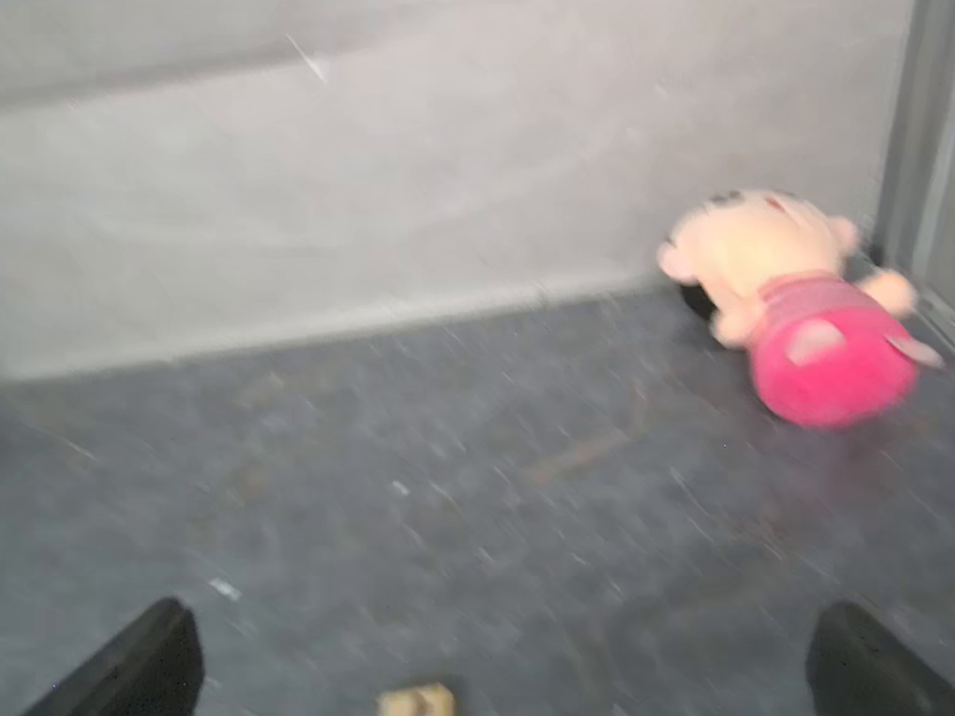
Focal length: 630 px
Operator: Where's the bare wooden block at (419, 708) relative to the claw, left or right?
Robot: Left.
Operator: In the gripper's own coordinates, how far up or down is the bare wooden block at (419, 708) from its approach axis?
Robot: 202 mm down.
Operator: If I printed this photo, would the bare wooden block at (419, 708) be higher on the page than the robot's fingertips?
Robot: No.
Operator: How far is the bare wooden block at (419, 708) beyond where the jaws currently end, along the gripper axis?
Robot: Approx. 107 mm.
